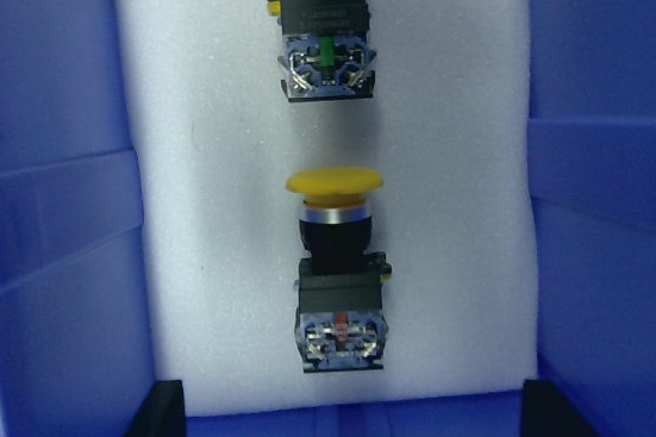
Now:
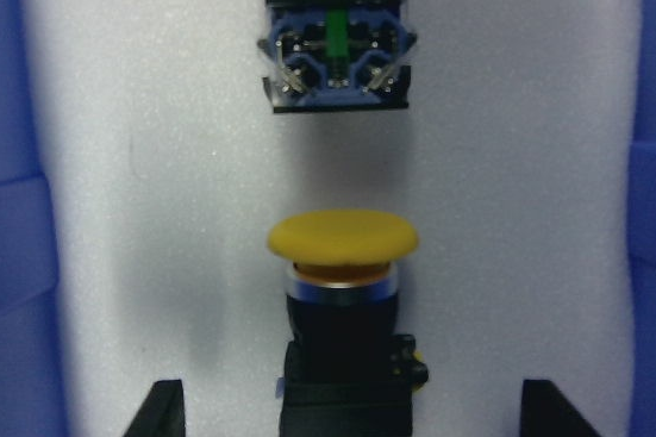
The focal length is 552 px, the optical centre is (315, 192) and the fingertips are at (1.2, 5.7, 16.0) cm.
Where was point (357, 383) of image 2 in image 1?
[345, 274]
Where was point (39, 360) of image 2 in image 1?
[133, 273]
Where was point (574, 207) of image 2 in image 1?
[491, 164]
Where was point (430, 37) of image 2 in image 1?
[390, 51]
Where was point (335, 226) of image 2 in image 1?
[329, 177]
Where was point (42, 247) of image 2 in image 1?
[133, 197]
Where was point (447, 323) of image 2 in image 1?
[408, 245]
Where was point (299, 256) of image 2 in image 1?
[305, 190]
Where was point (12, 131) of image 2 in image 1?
[114, 119]
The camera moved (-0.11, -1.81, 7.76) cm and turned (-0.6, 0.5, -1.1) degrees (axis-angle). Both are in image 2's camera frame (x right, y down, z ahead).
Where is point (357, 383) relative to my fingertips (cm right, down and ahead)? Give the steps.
In image 1: (345, 274)
Lens distortion: small
Without the rotation = (345, 274) rotated by (0.6, -0.5, 1.1) degrees = (339, 269)
Shift in y = 269 - 383 = -114 px
Pixels from centre = 269 - 192 = 77 px
Depth = (focal length · move down - pixels from centre · move ahead) / shift = (552 · (-1.81) - 77 · 7.76) / (-114) = (-999.12 - 597.52) / (-114) = -1596.64 / (-114) = 14.0 cm
Right of the camera = (x - centre x) · depth / focal length = (357 - 315) · 14.0 / 552 = 1.1 cm
Down from the camera = (y - centre y) · depth / focal length = (383 - 192) · 14.0 / 552 = 4.8 cm
Offset = (right, down, depth) - fingertips = (1.1, 4.8, 14.0) - (1.2, 5.7, 16.0) = (-0.1, -0.9, -2.0) cm
Is that point where the fingertips would close? maybe
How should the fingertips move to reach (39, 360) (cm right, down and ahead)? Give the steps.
In image 1: (133, 273)
Lens distortion: small
Without the rotation = (133, 273) rotated by (0.6, -0.5, 1.1) degrees = (126, 264)
Shift in y = 264 - 360 = -96 px
Pixels from centre = 264 - 192 = 72 px
Depth = (focal length · move down - pixels from centre · move ahead) / shift = (552 · (-1.81) - 72 · 7.76) / (-96) = (-999.12 - 558.72) / (-96) = -1557.84 / (-96) = 16.2 cm
Right of the camera = (x - centre x) · depth / focal length = (39 - 315) · 16.2 / 552 = -8.1 cm
Down from the camera = (y - centre y) · depth / focal length = (360 - 192) · 16.2 / 552 = 4.9 cm
Offset = (right, down, depth) - fingertips = (-8.1, 4.9, 16.2) - (1.2, 5.7, 16.0) = (-9.3, -0.8, 0.2) cm
Is that point where the fingertips would close? no
